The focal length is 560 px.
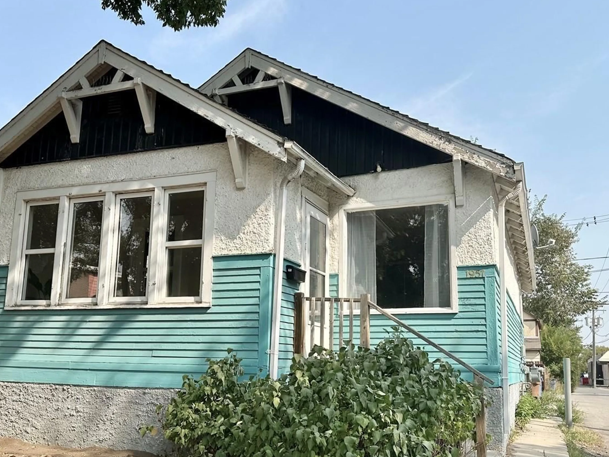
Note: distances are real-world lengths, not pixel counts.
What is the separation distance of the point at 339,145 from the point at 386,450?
5.97 metres

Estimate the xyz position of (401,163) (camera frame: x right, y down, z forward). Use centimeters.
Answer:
(147, -99, 868)

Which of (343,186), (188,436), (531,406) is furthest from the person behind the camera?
(531,406)

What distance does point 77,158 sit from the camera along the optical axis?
827cm

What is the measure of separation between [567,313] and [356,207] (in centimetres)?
2911

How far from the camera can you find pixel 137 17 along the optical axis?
27.5 ft

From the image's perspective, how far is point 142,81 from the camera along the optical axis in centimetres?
779

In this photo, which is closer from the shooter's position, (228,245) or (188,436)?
(188,436)

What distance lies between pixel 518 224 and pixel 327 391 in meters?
7.42

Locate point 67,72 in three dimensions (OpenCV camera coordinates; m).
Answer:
(-3.42, -2.23, 8.16)

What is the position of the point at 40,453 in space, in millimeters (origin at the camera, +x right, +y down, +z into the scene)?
(-3328, 2839, 6869)

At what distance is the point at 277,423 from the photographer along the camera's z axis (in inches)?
176

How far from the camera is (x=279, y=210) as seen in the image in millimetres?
7132

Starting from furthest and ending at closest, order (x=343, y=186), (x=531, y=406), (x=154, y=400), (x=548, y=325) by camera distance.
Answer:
1. (x=548, y=325)
2. (x=531, y=406)
3. (x=343, y=186)
4. (x=154, y=400)

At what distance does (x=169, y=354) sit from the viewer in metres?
7.09

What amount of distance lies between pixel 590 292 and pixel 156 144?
32596mm

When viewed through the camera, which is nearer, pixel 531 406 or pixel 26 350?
pixel 26 350

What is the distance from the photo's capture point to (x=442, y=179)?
27.4 feet

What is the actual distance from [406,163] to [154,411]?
506 centimetres

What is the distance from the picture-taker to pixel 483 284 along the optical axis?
7.87 metres

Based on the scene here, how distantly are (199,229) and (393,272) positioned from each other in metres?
3.07

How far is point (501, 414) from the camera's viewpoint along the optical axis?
24.6ft

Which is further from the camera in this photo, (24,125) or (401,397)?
(24,125)
